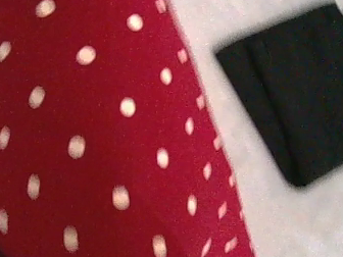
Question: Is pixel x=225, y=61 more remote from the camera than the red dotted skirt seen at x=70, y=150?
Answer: Yes

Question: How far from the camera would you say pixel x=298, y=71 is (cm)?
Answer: 52.1 centimetres

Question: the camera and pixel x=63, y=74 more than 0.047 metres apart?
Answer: Yes

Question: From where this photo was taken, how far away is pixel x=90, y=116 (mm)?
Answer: 78 millimetres

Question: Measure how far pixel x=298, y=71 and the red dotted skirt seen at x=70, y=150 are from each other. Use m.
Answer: 0.483 metres

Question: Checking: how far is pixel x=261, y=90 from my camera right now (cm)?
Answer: 48.2 centimetres

